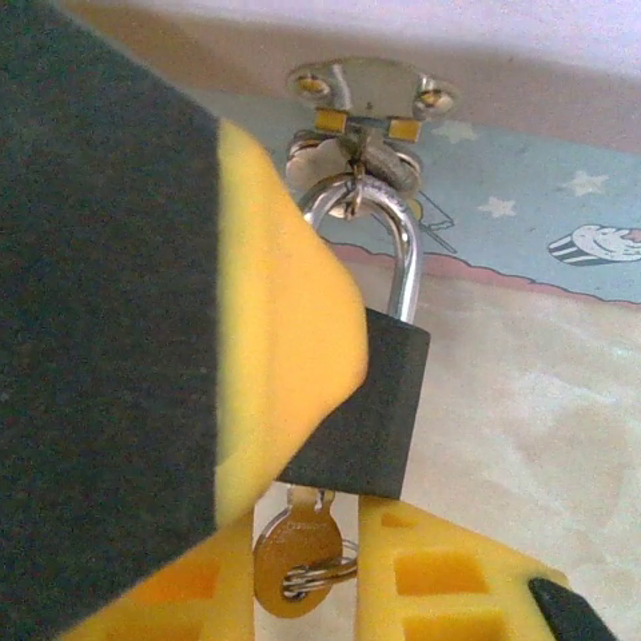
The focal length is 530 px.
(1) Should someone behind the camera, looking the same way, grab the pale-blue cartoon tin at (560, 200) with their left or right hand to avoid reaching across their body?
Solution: right
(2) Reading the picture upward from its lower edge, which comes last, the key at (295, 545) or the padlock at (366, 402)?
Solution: the padlock
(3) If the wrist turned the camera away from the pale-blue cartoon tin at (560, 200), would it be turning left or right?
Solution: left
